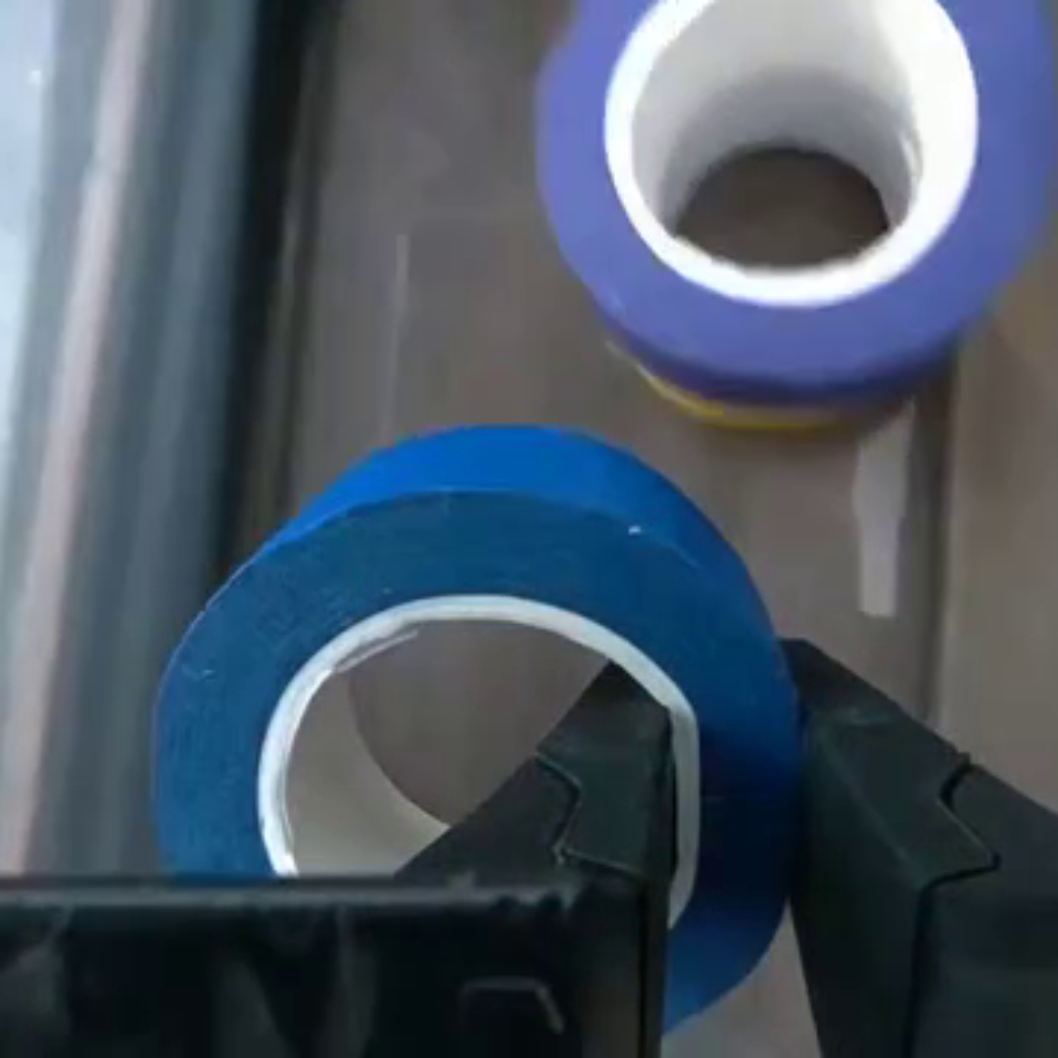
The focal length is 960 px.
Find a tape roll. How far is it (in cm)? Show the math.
Pixel: (900, 86)
Edge pixels: (545, 204), (1044, 204)
Apparent span = 1044 - 545 = 499 px
Physical span ≈ 5.6 cm
Distance = focal length × physical span / apparent span = 960 × 5.6 / 499 = 10.8 cm
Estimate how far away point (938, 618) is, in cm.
15.5
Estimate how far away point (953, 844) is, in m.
0.063
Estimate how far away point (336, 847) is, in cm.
9.8
